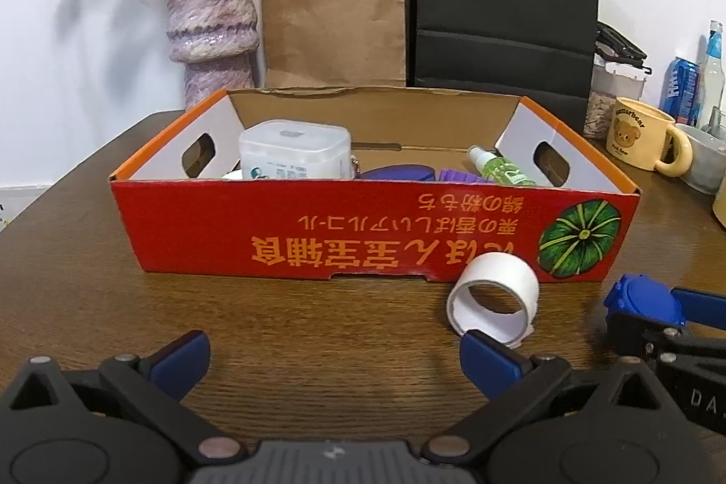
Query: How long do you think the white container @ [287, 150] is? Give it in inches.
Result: 2.5 inches
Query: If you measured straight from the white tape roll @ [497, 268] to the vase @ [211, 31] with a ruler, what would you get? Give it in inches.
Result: 18.4 inches
